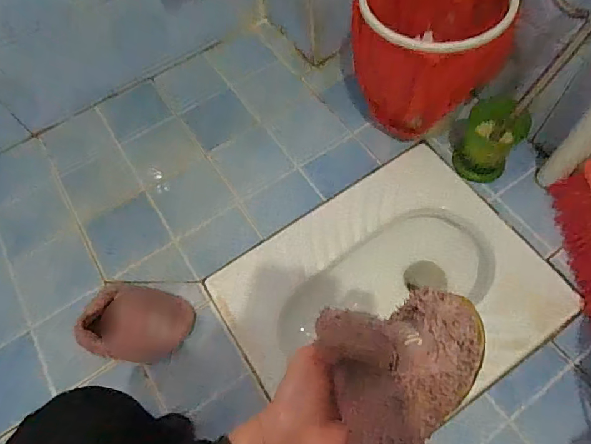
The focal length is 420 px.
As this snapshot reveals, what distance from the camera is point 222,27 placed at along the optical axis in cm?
105.7

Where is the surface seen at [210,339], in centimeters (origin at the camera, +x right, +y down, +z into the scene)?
(-15.2, 20.8, 75.9)

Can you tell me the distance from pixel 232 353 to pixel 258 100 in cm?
58.9

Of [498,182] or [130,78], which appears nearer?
[498,182]

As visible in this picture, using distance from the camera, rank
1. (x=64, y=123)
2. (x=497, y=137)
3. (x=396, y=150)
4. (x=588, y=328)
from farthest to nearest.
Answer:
(x=64, y=123)
(x=396, y=150)
(x=497, y=137)
(x=588, y=328)

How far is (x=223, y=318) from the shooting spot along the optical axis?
2.529ft

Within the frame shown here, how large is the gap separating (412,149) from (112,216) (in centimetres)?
64.4

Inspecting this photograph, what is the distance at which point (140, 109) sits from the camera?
101.7cm

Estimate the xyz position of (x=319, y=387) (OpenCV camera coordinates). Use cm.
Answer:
(1.7, 11.5, 29.5)

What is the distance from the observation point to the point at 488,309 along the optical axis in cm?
77.0

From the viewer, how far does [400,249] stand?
935mm

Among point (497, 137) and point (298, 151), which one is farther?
point (298, 151)

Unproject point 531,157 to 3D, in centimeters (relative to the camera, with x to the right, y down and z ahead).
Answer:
(47.2, -12.9, 83.1)

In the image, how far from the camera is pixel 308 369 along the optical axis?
0.30 meters

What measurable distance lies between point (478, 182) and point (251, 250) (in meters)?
0.48

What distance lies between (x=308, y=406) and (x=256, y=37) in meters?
1.02

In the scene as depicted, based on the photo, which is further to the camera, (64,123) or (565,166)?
(64,123)

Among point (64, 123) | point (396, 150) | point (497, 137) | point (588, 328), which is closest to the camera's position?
point (588, 328)

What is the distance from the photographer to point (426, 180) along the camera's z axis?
85.9cm

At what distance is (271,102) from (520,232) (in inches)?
24.17

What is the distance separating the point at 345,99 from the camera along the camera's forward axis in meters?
0.97

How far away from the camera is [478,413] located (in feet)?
2.22

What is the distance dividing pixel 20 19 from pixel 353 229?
30.92 inches
